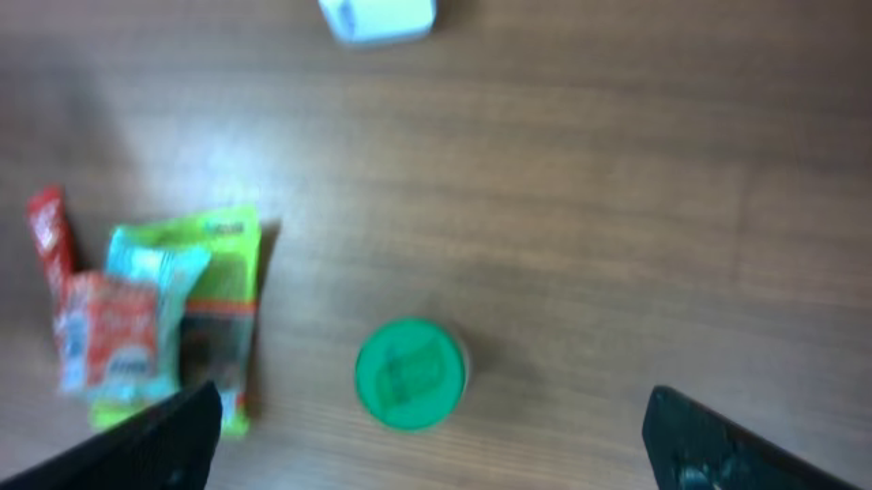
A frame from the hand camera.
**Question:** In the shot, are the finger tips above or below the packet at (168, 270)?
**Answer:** Below

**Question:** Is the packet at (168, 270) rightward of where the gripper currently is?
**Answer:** No

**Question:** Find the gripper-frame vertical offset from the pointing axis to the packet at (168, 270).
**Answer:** Down by 8.8 centimeters

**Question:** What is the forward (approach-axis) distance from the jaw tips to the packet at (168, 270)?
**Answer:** 22.7 centimeters

